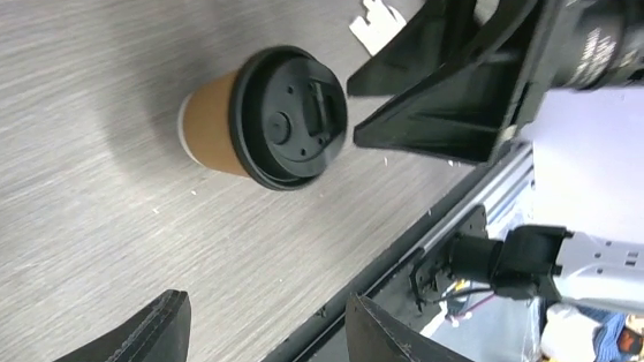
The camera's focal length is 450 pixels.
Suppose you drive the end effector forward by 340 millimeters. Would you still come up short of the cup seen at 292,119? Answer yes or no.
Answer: No.
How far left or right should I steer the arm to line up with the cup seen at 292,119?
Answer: 14 millimeters right.
